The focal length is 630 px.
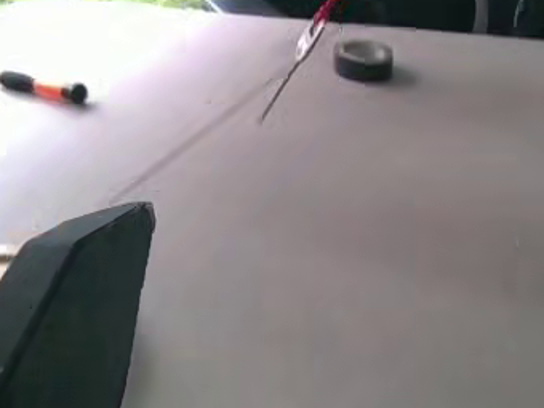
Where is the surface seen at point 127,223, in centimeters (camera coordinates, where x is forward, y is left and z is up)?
(9.2, 2.1, -0.3)

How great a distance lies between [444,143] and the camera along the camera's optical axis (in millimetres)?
364

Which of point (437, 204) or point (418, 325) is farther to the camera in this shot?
point (437, 204)

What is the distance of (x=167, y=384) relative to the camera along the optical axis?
0.226m

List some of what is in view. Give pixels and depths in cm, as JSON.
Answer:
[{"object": "small dark roll", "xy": [364, 60], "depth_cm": 45.5}]

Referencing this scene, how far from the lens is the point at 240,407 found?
8.53 inches

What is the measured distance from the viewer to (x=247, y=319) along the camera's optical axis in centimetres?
25.1

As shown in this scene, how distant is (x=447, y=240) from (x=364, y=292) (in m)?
0.053

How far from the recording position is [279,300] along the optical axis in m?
0.259

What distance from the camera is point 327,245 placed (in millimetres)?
288

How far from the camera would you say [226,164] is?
36.0 centimetres

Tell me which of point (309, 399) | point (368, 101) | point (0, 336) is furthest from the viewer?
point (368, 101)

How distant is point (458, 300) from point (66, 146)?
0.253m

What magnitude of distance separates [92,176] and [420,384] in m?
0.218

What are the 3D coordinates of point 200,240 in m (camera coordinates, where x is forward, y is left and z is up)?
(0.295, 0.032, -0.017)

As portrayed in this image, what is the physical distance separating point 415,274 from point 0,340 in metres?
0.222

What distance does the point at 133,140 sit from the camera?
1.290 ft

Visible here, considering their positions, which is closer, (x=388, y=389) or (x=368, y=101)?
(x=388, y=389)
